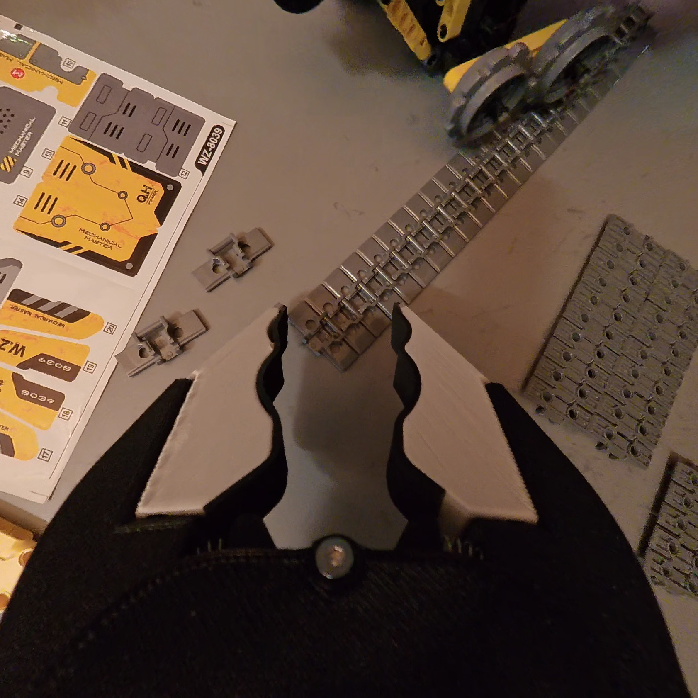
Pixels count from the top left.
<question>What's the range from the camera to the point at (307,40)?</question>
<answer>179 millimetres.</answer>
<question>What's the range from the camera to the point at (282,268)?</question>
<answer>162 millimetres.</answer>
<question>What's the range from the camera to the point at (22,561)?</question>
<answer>123 millimetres.</answer>
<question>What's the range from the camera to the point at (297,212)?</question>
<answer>167 millimetres.</answer>
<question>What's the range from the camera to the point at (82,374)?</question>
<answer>140 millimetres.</answer>
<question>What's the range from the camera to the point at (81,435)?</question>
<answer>138 millimetres.</answer>
